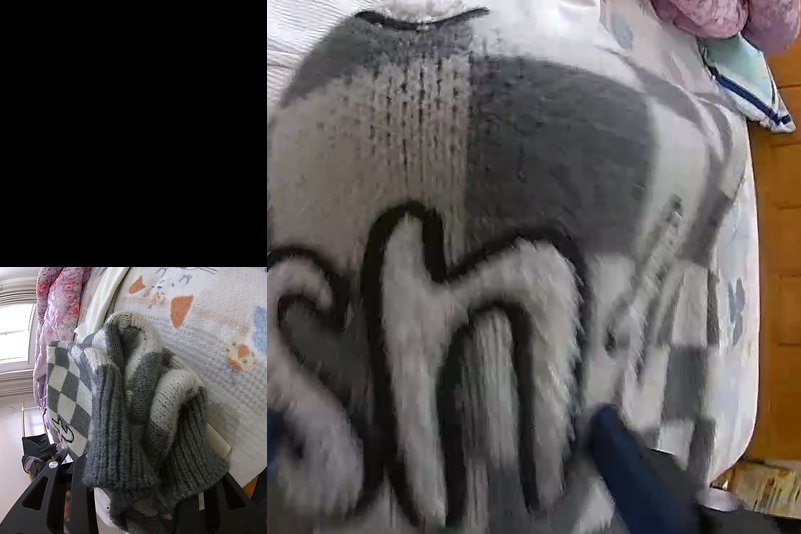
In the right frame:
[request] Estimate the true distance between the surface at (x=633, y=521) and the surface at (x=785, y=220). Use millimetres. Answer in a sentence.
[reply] The vector from the surface at (x=633, y=521) to the surface at (x=785, y=220) has a length of 1201 millimetres.
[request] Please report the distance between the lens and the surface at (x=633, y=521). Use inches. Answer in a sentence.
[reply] The surface at (x=633, y=521) lies at roughly 3.2 inches from the camera.
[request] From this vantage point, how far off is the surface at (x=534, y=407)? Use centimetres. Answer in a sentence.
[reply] Along the camera's viewing axis, the surface at (x=534, y=407) is 9.7 centimetres out.
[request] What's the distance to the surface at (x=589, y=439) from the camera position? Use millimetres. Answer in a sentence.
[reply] The surface at (x=589, y=439) has a depth from the camera of 107 millimetres.
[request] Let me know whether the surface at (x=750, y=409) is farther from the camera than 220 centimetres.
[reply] no
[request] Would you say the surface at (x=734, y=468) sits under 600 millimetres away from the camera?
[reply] no
